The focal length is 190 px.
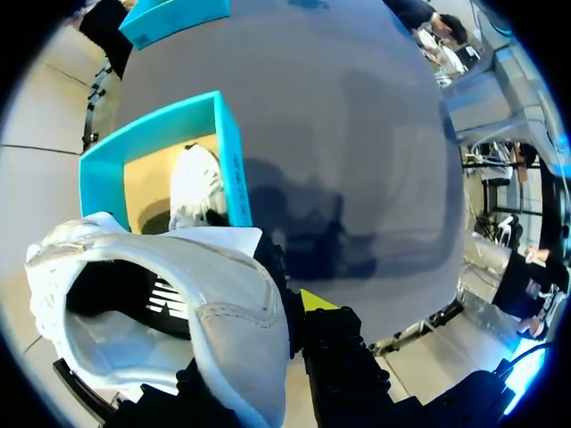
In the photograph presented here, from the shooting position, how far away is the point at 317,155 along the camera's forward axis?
1.136 feet

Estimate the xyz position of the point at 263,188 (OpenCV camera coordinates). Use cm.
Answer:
(-3.7, -5.5, 34.7)

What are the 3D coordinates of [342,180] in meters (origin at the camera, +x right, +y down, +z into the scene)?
(0.115, -0.075, 0.356)

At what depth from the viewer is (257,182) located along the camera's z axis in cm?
34.4

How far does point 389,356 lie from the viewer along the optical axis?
122.6cm

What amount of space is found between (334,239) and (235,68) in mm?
433

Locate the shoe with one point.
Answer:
[179,295]

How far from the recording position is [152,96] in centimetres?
29.9

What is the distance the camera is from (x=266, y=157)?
340 millimetres

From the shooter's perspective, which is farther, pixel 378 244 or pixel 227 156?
pixel 378 244

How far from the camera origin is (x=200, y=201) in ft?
0.847

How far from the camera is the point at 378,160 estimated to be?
357mm

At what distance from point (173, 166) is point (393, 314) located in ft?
2.123

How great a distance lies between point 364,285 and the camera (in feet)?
1.275

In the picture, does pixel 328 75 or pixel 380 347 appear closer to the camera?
pixel 328 75

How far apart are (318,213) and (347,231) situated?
72 millimetres

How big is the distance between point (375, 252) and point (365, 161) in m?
0.199

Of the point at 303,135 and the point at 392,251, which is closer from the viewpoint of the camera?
the point at 303,135
